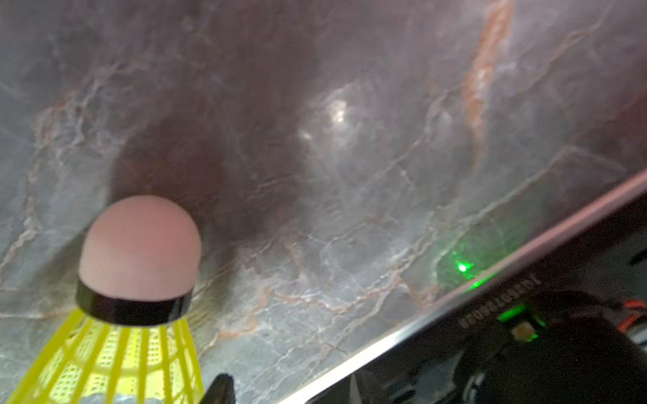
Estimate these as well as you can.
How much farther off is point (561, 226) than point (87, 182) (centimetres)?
Approximately 6.7 centimetres.
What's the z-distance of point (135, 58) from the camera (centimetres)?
Approximately 7.1 centimetres.
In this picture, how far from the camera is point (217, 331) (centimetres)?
Approximately 11.4 centimetres.
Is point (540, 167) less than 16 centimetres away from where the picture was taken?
Yes.
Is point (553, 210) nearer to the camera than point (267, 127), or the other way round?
Point (267, 127).
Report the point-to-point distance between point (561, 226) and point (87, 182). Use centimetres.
Approximately 17.2 centimetres.
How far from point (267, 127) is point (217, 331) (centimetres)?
Approximately 7.1 centimetres.
